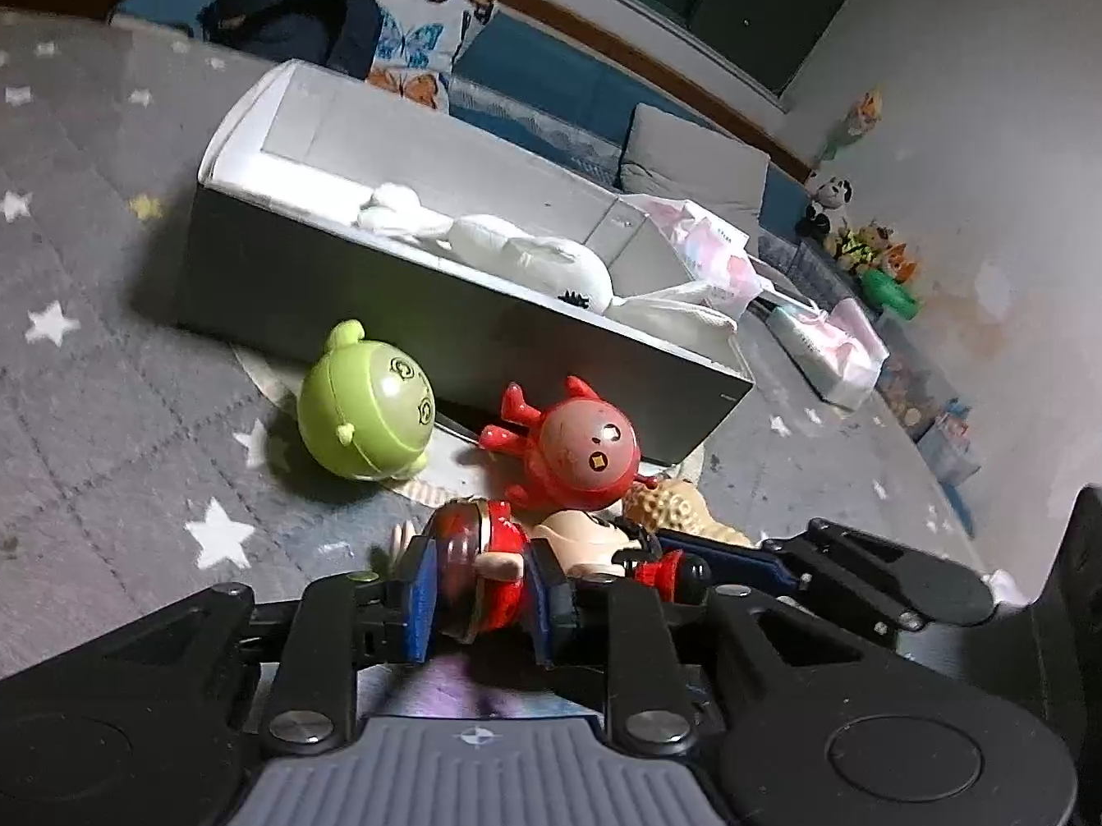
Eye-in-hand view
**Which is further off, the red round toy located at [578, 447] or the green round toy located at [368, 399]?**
The red round toy is deeper.

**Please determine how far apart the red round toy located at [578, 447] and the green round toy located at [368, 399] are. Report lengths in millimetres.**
About 88 millimetres.

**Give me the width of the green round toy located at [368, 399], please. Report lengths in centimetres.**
It measures about 5 centimetres.

